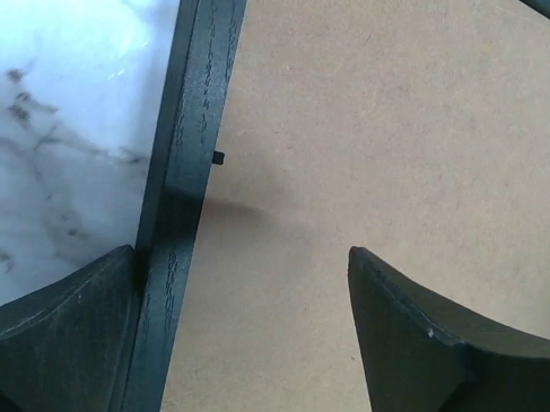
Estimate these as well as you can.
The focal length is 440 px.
1. Compute the depth of point 466,281 in camera coordinates. (in cm) Number only.
26.0
2. Please verify whether the lens is less than 31 cm from point 7,212. Answer yes or no.
Yes.
3. Which sits further from the lens, point 62,89 or point 452,322?
point 62,89
4. Find out if point 139,102 is farther than 10 cm from the camera
Answer yes or no.
Yes.
5. Would point 23,71 be more than 5 cm from the camera in this shot? Answer yes or no.
Yes.
6. Let me know the depth of point 328,306. (in cm) Number only.
20.7
7. From point 7,212, how far is point 139,102 in cm? Number only.
5.1
